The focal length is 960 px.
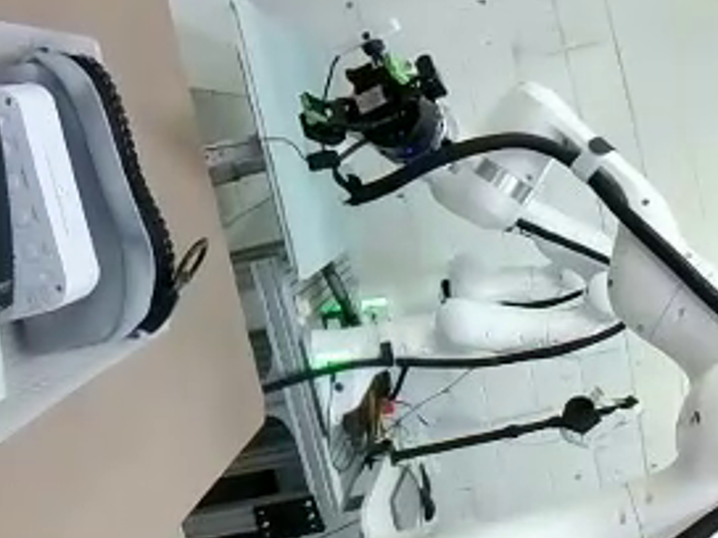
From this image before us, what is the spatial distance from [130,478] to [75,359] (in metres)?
0.190

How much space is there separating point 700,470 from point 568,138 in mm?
385

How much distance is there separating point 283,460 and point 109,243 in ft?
5.953

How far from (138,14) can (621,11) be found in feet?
8.421

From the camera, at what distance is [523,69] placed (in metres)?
3.231

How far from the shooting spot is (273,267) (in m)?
1.939

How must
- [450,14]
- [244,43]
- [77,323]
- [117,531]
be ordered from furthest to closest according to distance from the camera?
[450,14] > [244,43] > [117,531] > [77,323]

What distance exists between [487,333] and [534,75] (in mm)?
1462

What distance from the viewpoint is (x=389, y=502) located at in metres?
2.353

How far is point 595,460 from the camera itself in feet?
10.802

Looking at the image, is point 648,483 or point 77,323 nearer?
point 77,323

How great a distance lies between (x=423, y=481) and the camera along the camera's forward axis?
2881 millimetres

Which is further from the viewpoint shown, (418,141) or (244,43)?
(244,43)

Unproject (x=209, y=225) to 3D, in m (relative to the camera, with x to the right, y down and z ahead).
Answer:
(-0.164, -0.049, 1.046)

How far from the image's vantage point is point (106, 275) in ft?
1.899

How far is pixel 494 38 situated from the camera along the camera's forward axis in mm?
3234

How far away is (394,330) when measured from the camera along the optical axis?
2.166 meters

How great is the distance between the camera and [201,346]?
933 mm

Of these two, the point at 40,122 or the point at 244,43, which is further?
the point at 244,43

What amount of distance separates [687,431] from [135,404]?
1.742 feet

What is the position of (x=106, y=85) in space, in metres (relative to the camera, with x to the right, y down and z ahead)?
(-0.157, -0.117, 0.582)

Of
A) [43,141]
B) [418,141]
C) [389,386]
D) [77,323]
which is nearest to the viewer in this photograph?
[43,141]

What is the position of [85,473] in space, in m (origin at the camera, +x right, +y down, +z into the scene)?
(-0.191, 0.143, 0.642)
